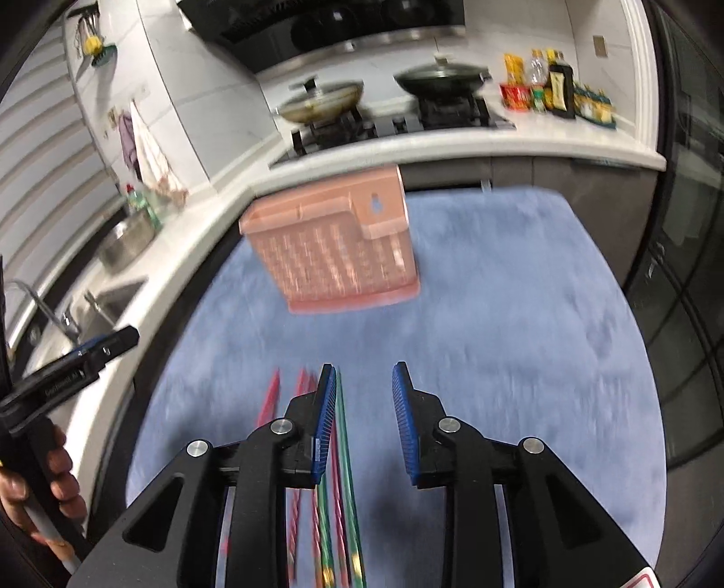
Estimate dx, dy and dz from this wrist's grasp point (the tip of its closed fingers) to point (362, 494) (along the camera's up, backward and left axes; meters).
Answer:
(-0.136, -0.083, 0.003)

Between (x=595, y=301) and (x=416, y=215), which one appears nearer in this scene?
(x=595, y=301)

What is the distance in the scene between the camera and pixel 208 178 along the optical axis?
0.73m

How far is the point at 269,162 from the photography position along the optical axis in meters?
0.85

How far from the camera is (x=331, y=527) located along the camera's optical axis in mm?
195

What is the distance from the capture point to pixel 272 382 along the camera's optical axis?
12.52 inches

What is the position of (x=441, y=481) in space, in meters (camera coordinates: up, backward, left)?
(-0.049, -0.064, -0.021)

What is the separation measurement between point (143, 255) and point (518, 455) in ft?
3.11

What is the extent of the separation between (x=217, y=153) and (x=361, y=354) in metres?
0.87

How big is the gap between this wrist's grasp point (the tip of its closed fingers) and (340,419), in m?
0.16

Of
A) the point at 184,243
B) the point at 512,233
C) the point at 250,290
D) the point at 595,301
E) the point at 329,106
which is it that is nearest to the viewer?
the point at 595,301

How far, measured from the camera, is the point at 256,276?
18.79 inches

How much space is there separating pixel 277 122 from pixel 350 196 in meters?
1.13

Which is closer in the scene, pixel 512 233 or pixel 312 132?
pixel 512 233

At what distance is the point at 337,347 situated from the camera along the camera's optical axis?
0.33 metres

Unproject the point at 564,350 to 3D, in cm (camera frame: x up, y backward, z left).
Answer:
(-5.0, -24.2, -21.6)

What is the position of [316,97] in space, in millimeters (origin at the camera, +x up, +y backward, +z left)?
(643, -689, 146)

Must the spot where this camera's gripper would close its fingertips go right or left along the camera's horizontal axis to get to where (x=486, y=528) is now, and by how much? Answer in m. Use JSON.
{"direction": "right", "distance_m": 0.025}

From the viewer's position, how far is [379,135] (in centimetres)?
73.5

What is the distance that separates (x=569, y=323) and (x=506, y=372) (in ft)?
0.34

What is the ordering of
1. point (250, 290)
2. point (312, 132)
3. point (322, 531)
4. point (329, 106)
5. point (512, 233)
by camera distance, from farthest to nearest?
1. point (312, 132)
2. point (329, 106)
3. point (250, 290)
4. point (512, 233)
5. point (322, 531)

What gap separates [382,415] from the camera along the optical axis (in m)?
0.26

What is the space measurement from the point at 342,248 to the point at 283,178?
0.54 meters

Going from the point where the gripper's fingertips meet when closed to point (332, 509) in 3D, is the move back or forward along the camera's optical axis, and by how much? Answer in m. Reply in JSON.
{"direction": "forward", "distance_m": 0.077}

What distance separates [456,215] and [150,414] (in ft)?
2.00

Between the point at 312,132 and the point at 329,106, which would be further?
the point at 312,132

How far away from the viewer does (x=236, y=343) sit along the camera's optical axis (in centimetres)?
37.9
